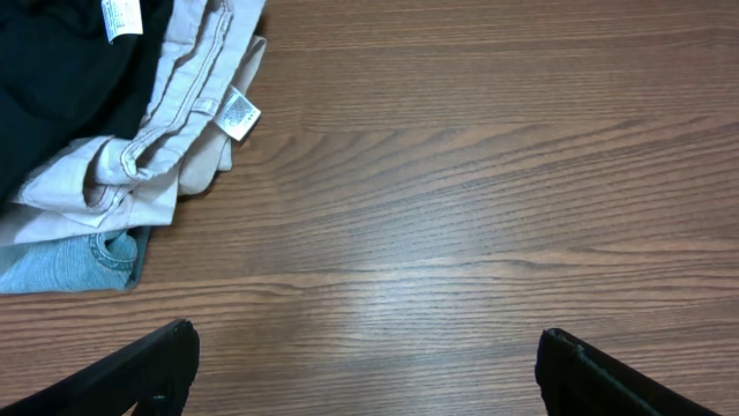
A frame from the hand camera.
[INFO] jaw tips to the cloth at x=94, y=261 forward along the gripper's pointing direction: 14.1 cm.
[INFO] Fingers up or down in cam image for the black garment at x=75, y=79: Up.
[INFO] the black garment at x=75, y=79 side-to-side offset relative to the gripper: 18.7 cm left.
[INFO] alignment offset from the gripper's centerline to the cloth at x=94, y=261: 18.9 cm left; 7.2 cm down.
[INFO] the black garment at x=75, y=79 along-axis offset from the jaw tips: 17.7 cm.
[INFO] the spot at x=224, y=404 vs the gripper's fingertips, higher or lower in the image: Lower.
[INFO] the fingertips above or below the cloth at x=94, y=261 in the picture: Below.
